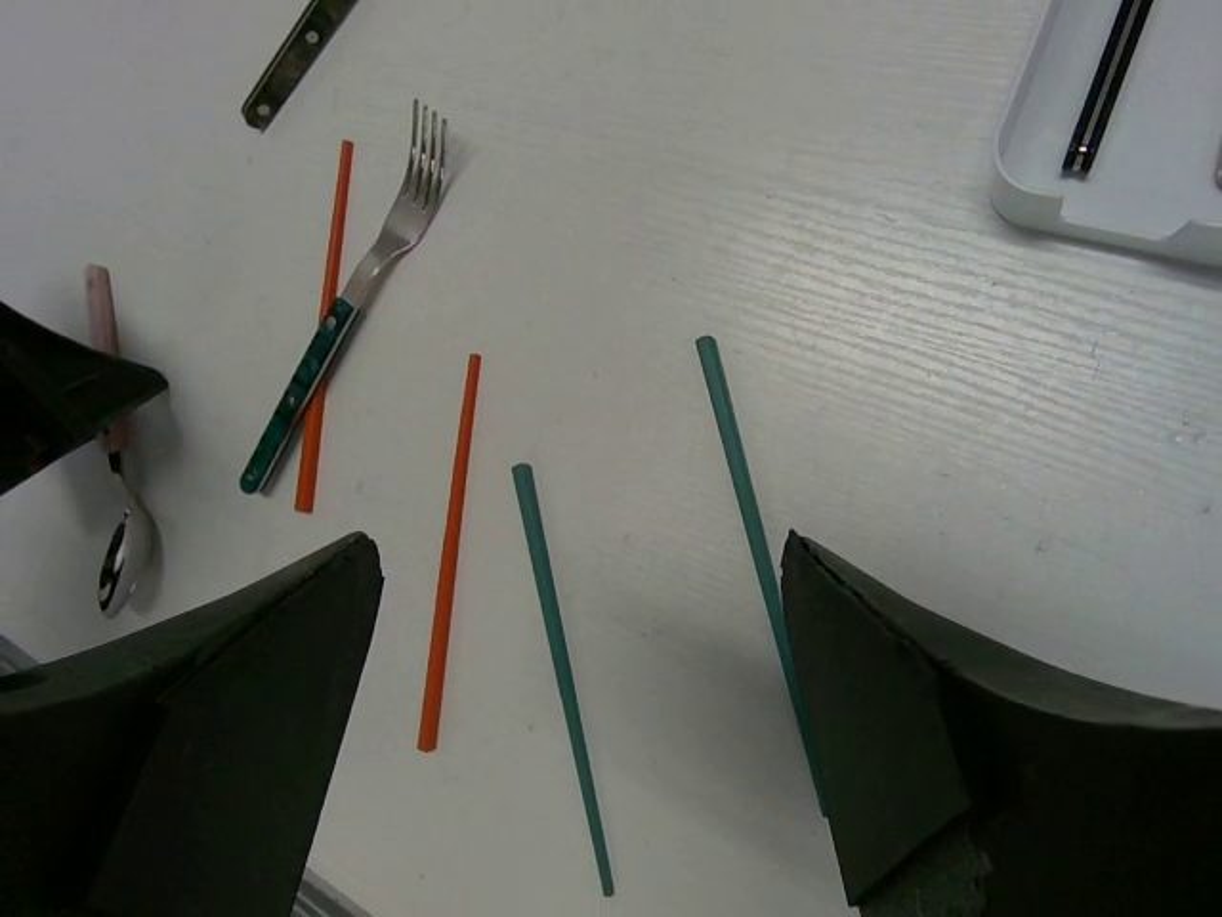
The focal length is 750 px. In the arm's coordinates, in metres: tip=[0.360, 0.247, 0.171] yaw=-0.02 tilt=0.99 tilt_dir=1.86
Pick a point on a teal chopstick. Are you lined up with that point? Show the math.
Teal chopstick: pixel (524, 476)
Going straight down, the gripper lands at: (762, 525)
Offset right in the image ~ -0.104 m
Offset up in the image ~ 0.019 m
Image right, in the arm's axes = (cos(yaw), sin(yaw)) = (cos(-0.02), sin(-0.02)) = (1.000, -0.020)
Image up, in the arm's axes = (-sin(yaw), cos(yaw)) = (0.020, 1.000)
Move = offset right * image right + offset up * image up = -0.104 * (1.000, -0.020) + 0.019 * (0.020, 1.000) = (-0.104, 0.021) m
Goal = tip + move = (0.360, 0.247) + (-0.104, 0.021) = (0.256, 0.268) m
Distance to move = sqrt((-0.104)**2 + 0.021**2) = 0.106 m
Lined up (within 0.02 m)? 0.106 >= 0.02, so no
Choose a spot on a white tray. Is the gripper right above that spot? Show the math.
White tray: pixel (1148, 199)
Going straight down, the gripper lands at: (762, 525)
Offset right in the image ~ 0.126 m
Offset up in the image ~ 0.106 m
Image right, in the arm's axes = (cos(yaw), sin(yaw)) = (cos(-0.02), sin(-0.02)) = (1.000, -0.020)
Image up, in the arm's axes = (-sin(yaw), cos(yaw)) = (0.020, 1.000)
Move = offset right * image right + offset up * image up = 0.126 * (1.000, -0.020) + 0.106 * (0.020, 1.000) = (0.128, 0.103) m
Goal = tip + move = (0.360, 0.247) + (0.128, 0.103) = (0.488, 0.350) m
Distance to move = sqrt(0.128**2 + 0.103**2) = 0.164 m
Lined up (within 0.02 m)? 0.164 >= 0.02, so no
